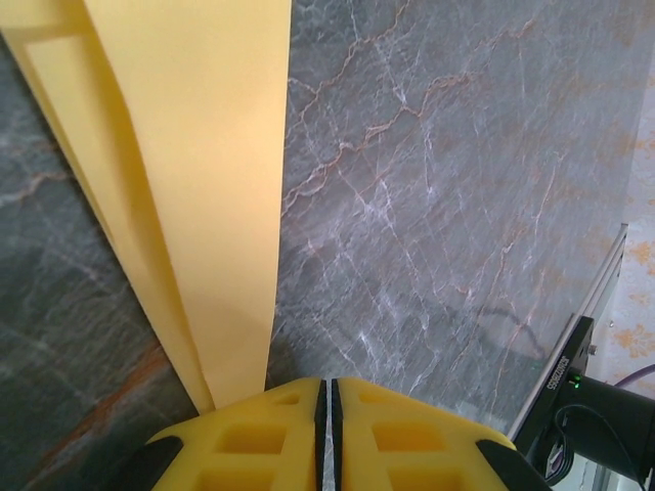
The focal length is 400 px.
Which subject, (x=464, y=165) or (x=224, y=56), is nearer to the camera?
(x=224, y=56)

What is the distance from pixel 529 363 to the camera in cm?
26.5

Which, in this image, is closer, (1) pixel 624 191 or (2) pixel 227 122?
(2) pixel 227 122

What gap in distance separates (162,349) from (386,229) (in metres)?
0.07

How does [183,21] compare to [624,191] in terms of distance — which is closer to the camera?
[183,21]

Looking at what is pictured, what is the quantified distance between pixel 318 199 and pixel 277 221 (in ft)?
0.04

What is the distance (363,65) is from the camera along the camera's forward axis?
0.294ft

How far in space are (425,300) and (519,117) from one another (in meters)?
0.09

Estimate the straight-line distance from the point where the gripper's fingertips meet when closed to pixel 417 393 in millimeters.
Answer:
63

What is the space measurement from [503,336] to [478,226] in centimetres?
8.3

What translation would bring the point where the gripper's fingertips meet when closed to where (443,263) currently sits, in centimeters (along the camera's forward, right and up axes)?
(4.6, 4.1, 2.9)

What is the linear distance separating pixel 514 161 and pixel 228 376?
0.491ft

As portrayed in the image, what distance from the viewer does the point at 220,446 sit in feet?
0.21

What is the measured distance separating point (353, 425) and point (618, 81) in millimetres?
357

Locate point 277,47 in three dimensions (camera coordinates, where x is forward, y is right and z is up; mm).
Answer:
(71, -8, 35)

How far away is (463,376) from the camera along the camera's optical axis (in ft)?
0.58

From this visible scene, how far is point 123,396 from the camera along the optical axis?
2.49 inches

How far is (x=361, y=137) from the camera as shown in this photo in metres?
0.09

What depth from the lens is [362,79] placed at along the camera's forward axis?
9.0 cm

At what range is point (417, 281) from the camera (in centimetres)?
12.7

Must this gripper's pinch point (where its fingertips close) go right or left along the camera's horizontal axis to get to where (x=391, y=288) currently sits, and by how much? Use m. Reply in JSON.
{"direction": "right", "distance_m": 0.019}

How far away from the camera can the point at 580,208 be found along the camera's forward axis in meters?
0.29

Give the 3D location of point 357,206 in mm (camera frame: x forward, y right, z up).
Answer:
(98, 9, 10)

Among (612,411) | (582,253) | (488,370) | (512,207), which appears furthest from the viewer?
(582,253)

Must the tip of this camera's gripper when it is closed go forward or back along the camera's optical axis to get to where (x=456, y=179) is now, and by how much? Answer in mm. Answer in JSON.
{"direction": "forward", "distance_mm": 41}

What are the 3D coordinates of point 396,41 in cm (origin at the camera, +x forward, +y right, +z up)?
(9.7, 1.8, 5.0)

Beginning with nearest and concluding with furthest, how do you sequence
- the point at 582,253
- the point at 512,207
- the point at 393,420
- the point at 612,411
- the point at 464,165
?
the point at 393,420, the point at 464,165, the point at 512,207, the point at 612,411, the point at 582,253
